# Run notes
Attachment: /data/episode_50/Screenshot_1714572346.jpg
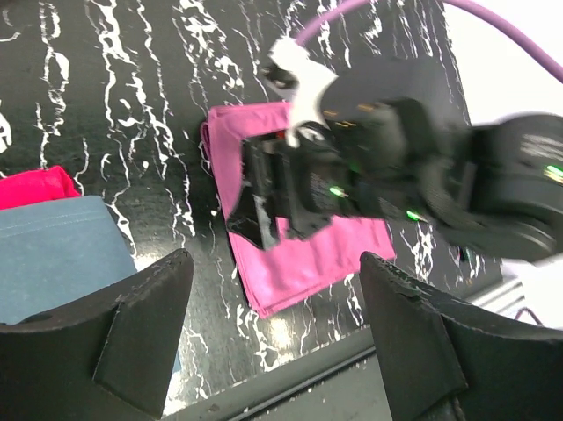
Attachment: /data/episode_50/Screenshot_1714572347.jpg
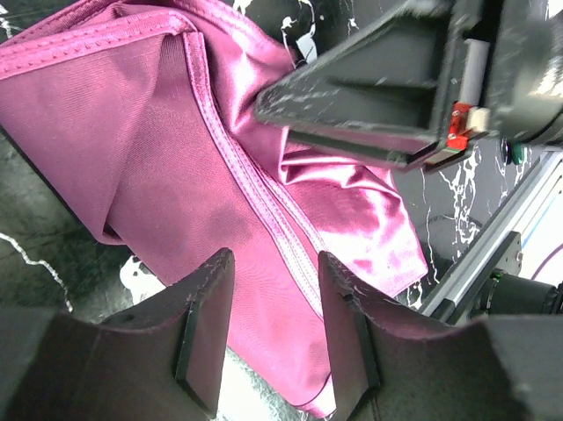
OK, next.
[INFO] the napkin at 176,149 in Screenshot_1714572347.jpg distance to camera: 5.6 inches
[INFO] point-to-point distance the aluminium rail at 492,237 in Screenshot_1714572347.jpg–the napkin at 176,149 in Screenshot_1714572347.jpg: 16.3 inches
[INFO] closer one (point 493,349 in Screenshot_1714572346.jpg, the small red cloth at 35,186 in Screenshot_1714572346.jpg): point 493,349 in Screenshot_1714572346.jpg
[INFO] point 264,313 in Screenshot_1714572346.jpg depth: 16.2 inches
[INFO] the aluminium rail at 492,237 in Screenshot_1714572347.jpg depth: 16.5 inches
